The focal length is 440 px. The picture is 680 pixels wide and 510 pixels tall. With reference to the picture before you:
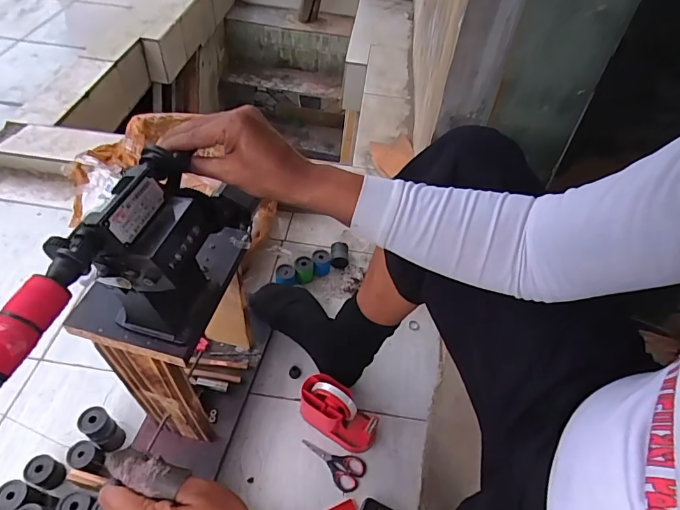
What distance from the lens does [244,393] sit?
786mm

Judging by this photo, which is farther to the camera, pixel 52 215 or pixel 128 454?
pixel 52 215

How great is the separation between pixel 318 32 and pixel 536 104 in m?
1.963

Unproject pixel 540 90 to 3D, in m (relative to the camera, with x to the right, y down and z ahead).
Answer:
(0.316, -0.260, 0.690)

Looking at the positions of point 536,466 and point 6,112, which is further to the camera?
point 6,112

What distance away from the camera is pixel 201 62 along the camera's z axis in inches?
82.18

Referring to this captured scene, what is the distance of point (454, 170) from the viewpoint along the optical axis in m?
0.574

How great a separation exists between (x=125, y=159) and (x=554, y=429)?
40.53 inches

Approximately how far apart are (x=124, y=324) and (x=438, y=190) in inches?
15.04

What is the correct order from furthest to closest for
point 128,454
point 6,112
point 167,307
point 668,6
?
point 6,112
point 668,6
point 167,307
point 128,454

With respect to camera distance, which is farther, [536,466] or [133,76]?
[133,76]

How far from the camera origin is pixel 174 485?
36.6 centimetres

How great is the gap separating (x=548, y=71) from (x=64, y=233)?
43.93 inches

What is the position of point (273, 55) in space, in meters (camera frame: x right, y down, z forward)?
(-0.374, -1.118, 2.460)

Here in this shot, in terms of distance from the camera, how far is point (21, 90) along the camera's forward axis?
1.492 m

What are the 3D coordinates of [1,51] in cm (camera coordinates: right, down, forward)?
(-124.0, -74.4, 160.7)

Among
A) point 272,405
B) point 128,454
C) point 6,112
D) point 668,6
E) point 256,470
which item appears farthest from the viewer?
point 6,112

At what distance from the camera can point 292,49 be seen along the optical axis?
2420 millimetres

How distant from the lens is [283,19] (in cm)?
245.6

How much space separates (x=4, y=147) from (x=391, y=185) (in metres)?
1.207

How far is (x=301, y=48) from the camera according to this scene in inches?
94.68

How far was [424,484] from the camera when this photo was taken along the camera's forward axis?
73.0 centimetres

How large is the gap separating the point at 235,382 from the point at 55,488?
32.5 cm
